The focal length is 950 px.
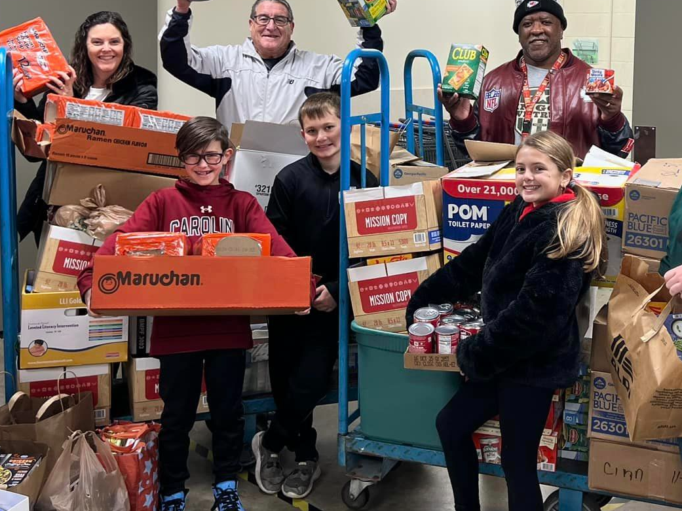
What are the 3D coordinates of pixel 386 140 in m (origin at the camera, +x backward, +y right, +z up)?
(-3.19, 0.16, 0.39)

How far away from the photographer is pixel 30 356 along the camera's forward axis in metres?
3.37

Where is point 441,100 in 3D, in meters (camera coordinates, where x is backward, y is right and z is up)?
(-3.67, 0.39, 0.61)

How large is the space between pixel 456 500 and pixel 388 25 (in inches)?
189

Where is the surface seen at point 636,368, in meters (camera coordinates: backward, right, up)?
(-2.27, 0.72, -0.28)

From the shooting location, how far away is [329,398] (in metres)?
3.73

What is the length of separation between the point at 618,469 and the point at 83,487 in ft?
5.09

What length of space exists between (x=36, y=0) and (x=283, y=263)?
10.3 ft

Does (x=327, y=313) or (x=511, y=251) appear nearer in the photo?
(x=511, y=251)

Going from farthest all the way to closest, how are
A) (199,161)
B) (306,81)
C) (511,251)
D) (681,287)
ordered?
(306,81)
(199,161)
(511,251)
(681,287)

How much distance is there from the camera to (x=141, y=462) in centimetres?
308

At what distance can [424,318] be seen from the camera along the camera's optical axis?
113 inches

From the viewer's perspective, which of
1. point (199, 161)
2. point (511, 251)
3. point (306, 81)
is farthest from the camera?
point (306, 81)

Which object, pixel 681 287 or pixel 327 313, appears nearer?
pixel 681 287

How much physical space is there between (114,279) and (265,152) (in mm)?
980

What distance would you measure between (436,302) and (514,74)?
4.33 feet

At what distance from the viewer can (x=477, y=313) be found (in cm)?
295

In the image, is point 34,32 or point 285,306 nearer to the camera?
point 285,306

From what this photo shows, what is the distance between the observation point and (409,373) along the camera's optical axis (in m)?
2.98

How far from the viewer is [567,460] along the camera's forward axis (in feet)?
9.39

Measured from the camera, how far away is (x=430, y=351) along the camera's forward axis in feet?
9.30

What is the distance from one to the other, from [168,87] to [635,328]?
430 centimetres

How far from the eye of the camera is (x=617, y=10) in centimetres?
775
